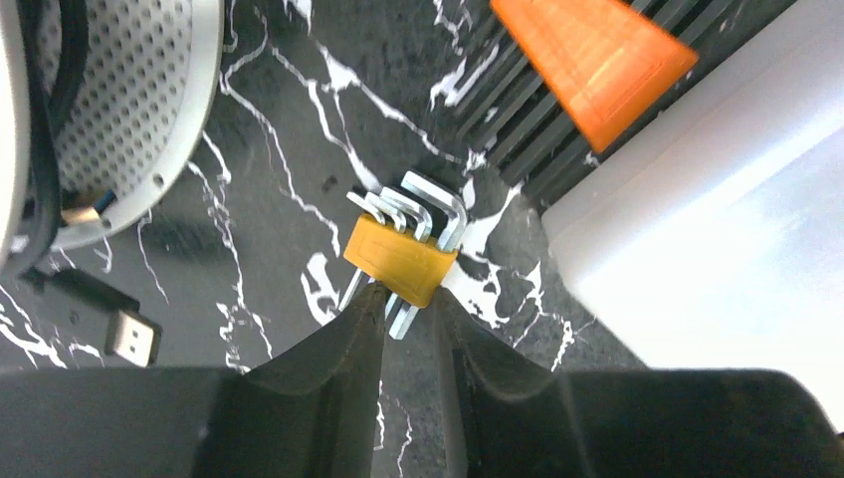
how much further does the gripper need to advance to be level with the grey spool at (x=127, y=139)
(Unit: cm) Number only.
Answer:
3.0
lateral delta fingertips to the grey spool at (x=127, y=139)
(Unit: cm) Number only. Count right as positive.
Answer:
-8.9
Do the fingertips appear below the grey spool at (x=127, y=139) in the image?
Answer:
yes
